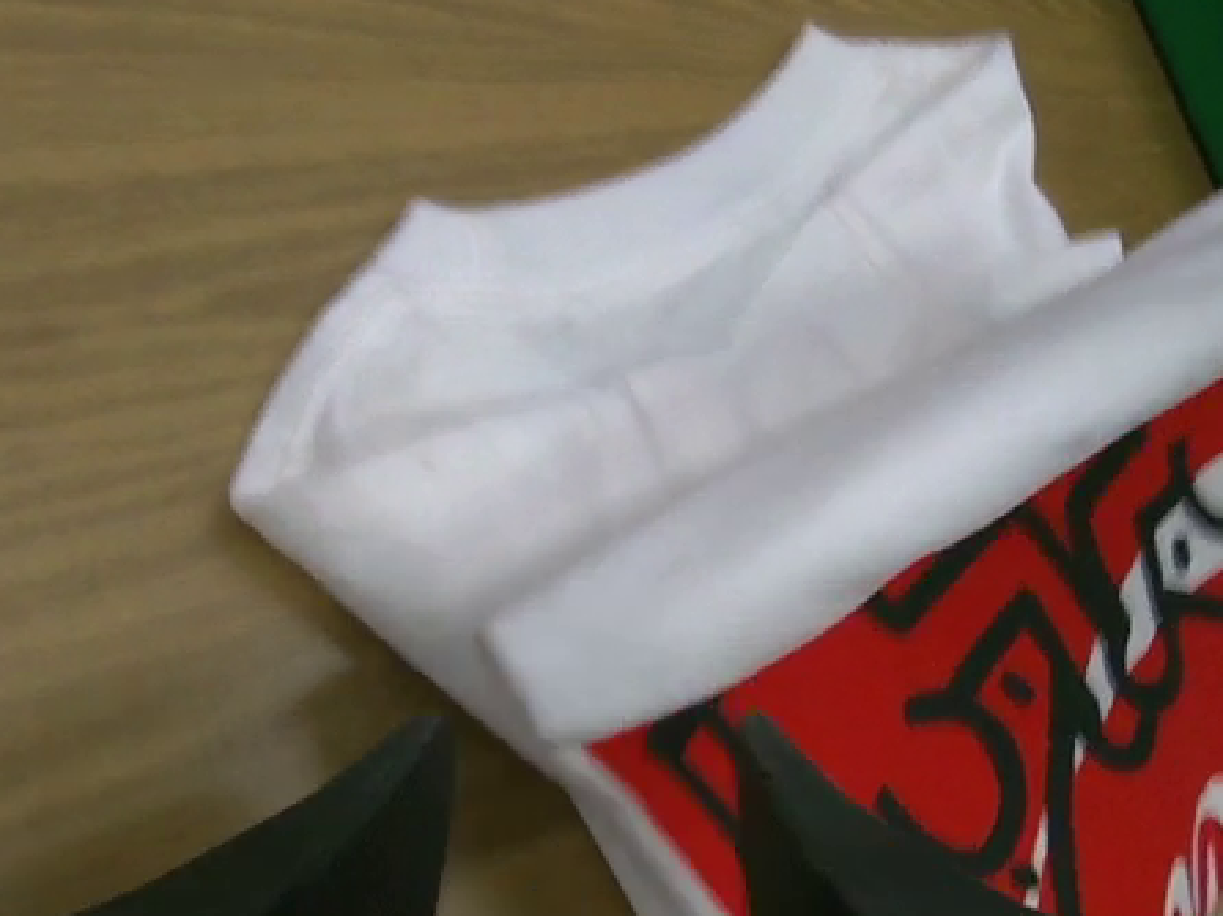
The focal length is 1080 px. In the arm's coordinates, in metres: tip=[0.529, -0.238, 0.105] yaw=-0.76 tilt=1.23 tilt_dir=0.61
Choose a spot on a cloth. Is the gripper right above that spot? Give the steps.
Cloth: at (610, 440)
Spot straight below the gripper: (414, 793)
Gap right in the picture ≈ 0.036 m
Gap up in the picture ≈ 0.078 m
Picture right, in the arm's axes = (cos(yaw), sin(yaw)) = (cos(-0.76), sin(-0.76)) = (0.725, -0.689)
Picture up, in the arm's axes = (-sin(yaw), cos(yaw)) = (0.689, 0.725)
Move = gap right × picture right + gap up × picture up = 0.036 × (0.725, -0.689) + 0.078 × (0.689, 0.725) = (0.080, 0.032) m
Target = tip + move = (0.529, -0.238) + (0.080, 0.032) = (0.609, -0.206) m
Length of the move = √(0.080² + 0.032²) = 0.086 m
Lined up (within 0.02 m)? 0.086 ≥ 0.02, so no
